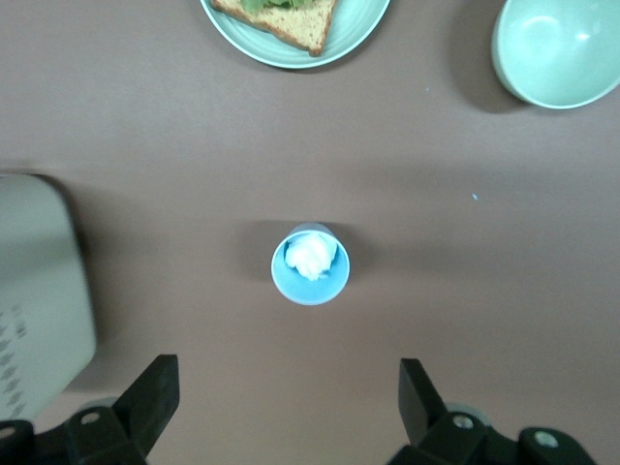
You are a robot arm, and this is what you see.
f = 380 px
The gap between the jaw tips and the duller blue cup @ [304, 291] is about 9.1 inches.
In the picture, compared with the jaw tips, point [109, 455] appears lower.
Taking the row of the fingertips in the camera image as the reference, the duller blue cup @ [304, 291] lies above it.
